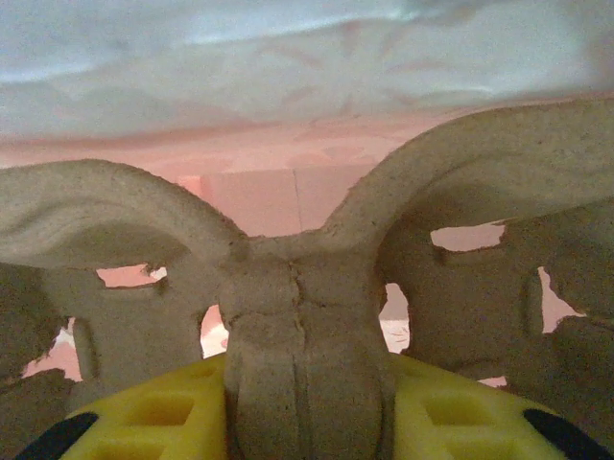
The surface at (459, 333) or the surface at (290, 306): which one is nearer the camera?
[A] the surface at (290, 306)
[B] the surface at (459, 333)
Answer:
A
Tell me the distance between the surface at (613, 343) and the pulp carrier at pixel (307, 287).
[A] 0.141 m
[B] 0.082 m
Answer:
B
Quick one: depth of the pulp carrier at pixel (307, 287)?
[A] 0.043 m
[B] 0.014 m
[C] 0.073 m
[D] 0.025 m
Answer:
C
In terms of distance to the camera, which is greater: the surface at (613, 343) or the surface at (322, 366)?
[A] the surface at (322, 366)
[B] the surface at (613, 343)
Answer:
B
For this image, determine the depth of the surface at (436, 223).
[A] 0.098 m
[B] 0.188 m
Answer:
A
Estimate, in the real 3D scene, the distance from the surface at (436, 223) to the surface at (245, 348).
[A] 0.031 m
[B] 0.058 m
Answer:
B
